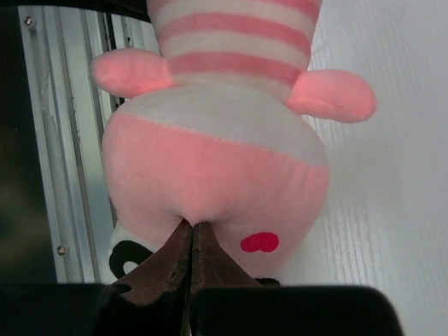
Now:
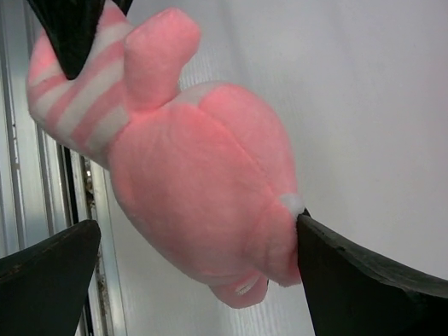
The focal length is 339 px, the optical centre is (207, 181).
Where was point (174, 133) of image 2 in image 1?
moved
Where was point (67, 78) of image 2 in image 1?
moved
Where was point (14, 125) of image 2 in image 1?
[73, 98]
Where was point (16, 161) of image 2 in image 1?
[78, 134]
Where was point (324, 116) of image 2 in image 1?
[440, 51]
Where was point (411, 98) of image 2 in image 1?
out of view
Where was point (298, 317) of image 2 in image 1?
hidden
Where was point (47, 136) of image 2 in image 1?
[103, 107]
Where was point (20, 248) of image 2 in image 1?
[88, 226]
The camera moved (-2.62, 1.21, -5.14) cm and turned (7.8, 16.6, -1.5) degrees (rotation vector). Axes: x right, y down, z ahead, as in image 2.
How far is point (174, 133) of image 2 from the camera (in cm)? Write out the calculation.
In image 1: it moved, so can't triangulate
Depth by eye ≈ 14.7 cm
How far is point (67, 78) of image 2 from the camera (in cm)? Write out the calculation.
In image 1: it moved, so can't triangulate
Depth by eye ≈ 17.8 cm
